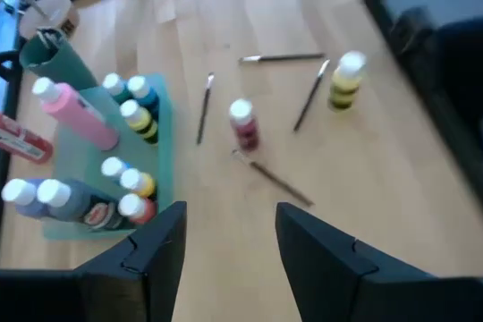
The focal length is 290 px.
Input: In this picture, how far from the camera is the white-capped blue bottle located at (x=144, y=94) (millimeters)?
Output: Its depth is about 436 mm.
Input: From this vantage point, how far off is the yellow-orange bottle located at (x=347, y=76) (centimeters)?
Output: Roughly 35.5 cm.
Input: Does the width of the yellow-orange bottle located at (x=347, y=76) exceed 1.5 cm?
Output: yes
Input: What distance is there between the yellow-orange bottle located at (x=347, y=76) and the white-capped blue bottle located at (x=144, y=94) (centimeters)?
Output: Just about 27.9 cm.
